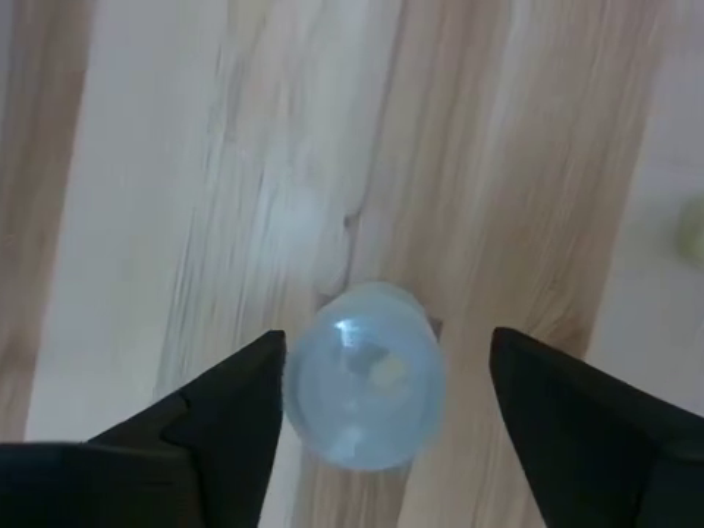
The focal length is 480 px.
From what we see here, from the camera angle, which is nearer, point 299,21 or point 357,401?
point 357,401

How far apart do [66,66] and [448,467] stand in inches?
7.12

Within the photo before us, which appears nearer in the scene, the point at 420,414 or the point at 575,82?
the point at 420,414

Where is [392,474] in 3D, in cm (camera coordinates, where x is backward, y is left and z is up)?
(-15.1, -1.3, -6.7)

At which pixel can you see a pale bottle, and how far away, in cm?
(363, 373), 8.8 cm

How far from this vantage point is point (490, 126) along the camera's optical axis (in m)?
0.145

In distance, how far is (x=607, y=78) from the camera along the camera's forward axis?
0.463 ft

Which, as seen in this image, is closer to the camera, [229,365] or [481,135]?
[229,365]

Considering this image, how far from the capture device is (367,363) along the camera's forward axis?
88mm

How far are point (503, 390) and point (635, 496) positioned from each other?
3.9 centimetres

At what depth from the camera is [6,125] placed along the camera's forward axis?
6.26 inches

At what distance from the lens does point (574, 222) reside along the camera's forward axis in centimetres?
14.3

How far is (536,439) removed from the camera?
85 millimetres

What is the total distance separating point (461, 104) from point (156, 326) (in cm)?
12.1

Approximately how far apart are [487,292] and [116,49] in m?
0.143

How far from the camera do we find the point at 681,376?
5.59 inches

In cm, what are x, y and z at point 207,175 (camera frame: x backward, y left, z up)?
(-15.3, 4.7, 2.9)

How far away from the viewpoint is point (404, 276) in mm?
149
